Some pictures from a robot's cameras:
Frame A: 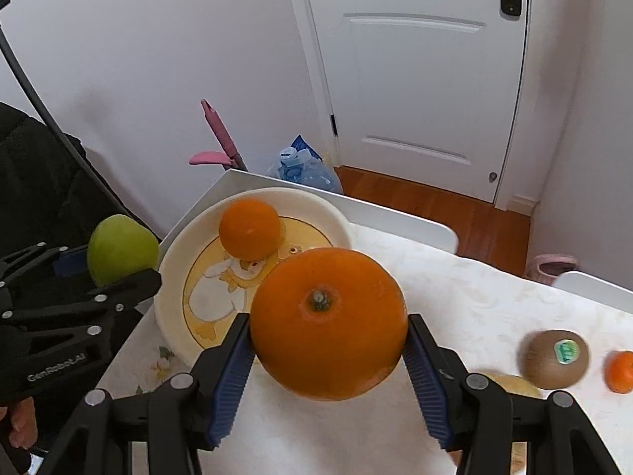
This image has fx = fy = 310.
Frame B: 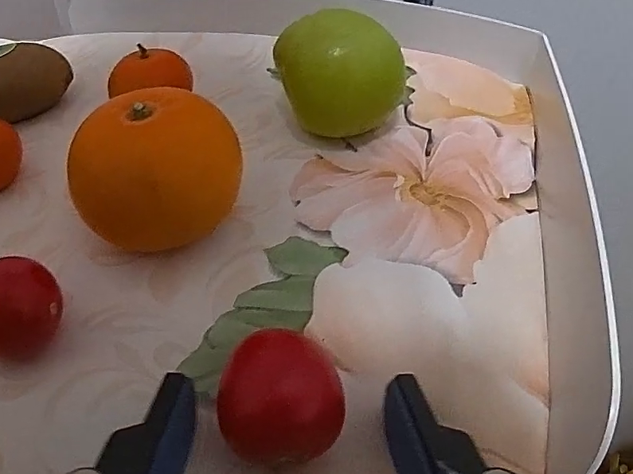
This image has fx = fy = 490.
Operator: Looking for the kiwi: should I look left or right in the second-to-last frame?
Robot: Right
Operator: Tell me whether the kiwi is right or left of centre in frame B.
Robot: Left
